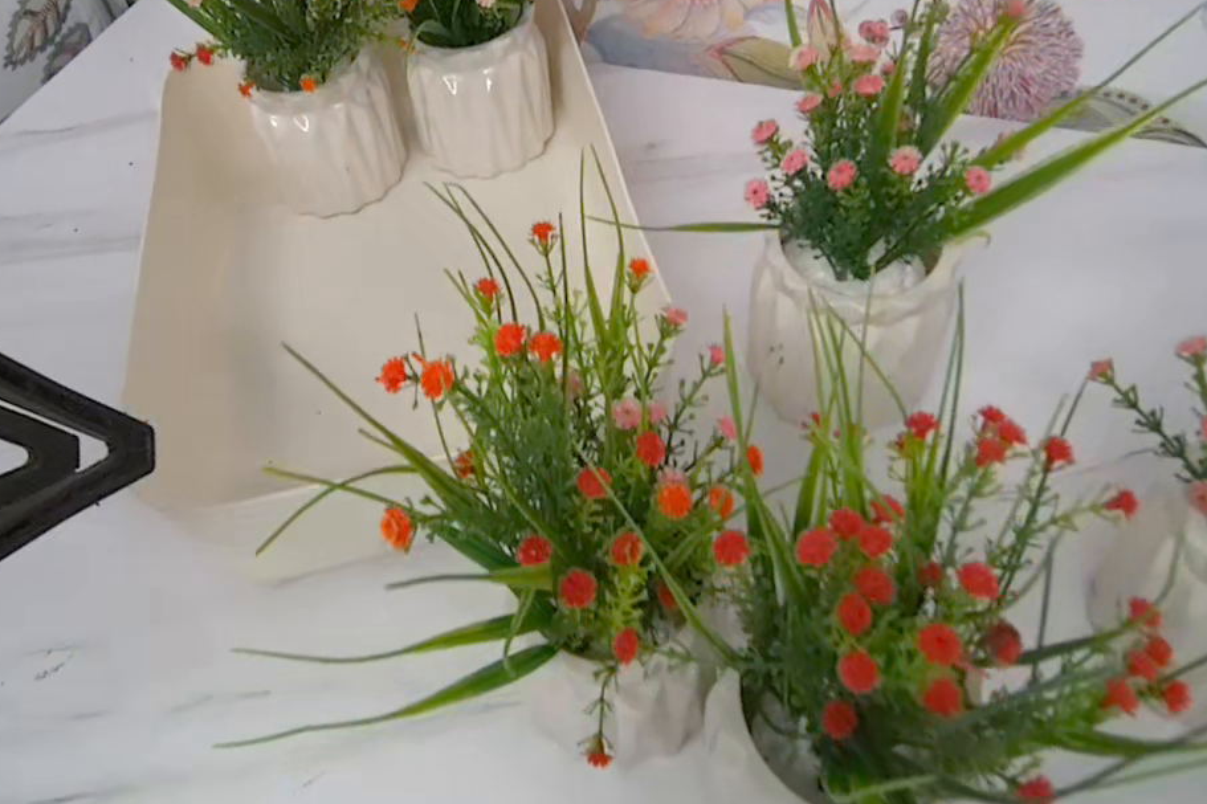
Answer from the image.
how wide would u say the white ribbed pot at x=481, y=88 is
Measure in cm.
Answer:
About 8.5 centimetres.
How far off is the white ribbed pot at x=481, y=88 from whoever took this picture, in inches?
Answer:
About 20.5 inches.
